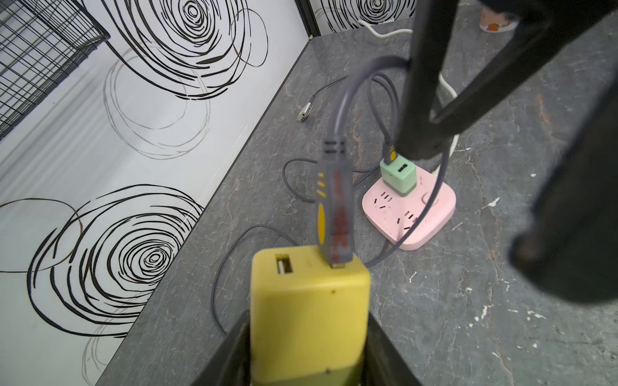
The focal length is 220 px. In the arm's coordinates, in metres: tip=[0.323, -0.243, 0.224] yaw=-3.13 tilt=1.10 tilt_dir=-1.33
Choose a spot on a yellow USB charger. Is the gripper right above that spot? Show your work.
Yellow USB charger: pixel (308, 300)
Going straight down, the gripper lands at: (306, 317)
Offset right in the image ≈ 0.014 m
Offset up in the image ≈ 0.002 m
Image right, in the arm's axes = (cos(yaw), sin(yaw)) = (cos(-3.13), sin(-3.13)) = (-1.000, -0.012)
Image up, in the arm's axes = (-sin(yaw), cos(yaw)) = (0.012, -1.000)
Move = offset right · image right + offset up · image up = 0.014 · (-1.000, -0.012) + 0.002 · (0.012, -1.000) = (-0.014, -0.002) m
Goal = tip + move = (0.323, -0.243) + (-0.014, -0.002) = (0.309, -0.245) m
Length of the move = √((-0.014)² + (-0.002)²) = 0.014 m
Lined up (within 0.02 m)? 0.014 < 0.02, so yes
